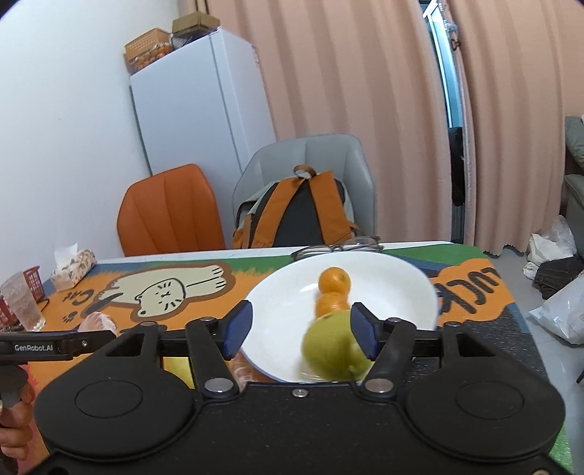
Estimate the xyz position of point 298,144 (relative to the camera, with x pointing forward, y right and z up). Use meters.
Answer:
(0.871, -0.005, 0.323)

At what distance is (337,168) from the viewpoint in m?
0.77

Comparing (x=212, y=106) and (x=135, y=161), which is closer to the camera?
(x=212, y=106)

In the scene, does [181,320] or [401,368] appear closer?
[401,368]

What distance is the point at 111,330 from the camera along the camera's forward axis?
0.20 metres

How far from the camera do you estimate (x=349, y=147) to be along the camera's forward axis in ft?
2.47

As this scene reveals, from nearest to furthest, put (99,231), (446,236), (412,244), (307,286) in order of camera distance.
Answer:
(307,286)
(412,244)
(99,231)
(446,236)

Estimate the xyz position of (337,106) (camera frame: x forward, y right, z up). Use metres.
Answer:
(1.308, 0.195, 0.711)

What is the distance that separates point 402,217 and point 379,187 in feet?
0.73

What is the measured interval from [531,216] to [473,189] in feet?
1.68

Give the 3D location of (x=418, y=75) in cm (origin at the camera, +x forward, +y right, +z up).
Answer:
(112.2, 61.2, 85.7)

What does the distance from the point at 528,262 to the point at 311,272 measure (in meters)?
1.66

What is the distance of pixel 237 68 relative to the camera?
973 mm

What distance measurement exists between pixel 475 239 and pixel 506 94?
35.49 inches

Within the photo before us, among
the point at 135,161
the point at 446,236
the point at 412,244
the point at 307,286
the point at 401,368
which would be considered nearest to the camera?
the point at 401,368

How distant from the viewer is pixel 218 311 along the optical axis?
0.35 meters

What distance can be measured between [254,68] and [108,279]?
1.20 metres

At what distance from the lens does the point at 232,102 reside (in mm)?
968

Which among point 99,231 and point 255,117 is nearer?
point 99,231

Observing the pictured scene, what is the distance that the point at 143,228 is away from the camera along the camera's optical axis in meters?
1.04

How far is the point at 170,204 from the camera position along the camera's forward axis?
3.535 ft

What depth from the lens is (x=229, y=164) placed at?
1083 millimetres

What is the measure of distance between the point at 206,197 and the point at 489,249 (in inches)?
64.91
